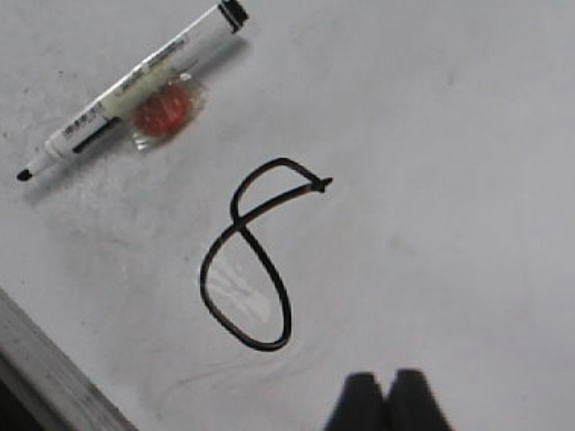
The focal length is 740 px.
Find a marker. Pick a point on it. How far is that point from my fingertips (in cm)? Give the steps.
Where the fingertips would meet: at (392, 424), depth ≈ 11.7 cm
Marker: at (208, 34), depth ≈ 35.8 cm
Forward = object depth − fingertip depth = 35.8 − 11.7 = 24.1 cm
Right of the fingertips ≈ -8.7 cm
Down from the fingertips ≈ -12.2 cm
Distance = √(forward² + right² + down²) = √(24.1² + (-8.7)² + (-12.2)²) = 28.4 cm
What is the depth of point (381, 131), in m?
0.334
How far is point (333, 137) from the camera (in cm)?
34.1
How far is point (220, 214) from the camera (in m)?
0.346
